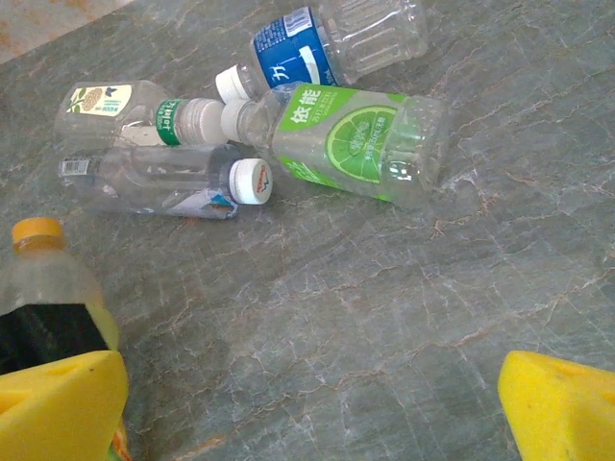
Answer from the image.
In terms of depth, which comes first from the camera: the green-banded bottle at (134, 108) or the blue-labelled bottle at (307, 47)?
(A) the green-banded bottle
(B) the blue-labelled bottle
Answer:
(B) the blue-labelled bottle
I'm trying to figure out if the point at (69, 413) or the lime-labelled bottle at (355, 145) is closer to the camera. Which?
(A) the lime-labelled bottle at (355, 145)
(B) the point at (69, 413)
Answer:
(B) the point at (69, 413)
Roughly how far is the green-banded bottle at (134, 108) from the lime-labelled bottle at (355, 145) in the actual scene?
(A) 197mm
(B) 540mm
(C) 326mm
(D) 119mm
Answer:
(A) 197mm
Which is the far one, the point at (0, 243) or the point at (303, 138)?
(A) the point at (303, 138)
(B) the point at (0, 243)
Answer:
(B) the point at (0, 243)
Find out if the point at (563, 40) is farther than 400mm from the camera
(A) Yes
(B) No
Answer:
(B) No
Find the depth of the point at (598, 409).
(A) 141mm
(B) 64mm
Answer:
(B) 64mm
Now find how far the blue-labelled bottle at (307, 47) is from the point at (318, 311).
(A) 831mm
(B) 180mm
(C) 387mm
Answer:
(B) 180mm
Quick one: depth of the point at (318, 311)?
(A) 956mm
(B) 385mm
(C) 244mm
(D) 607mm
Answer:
(C) 244mm
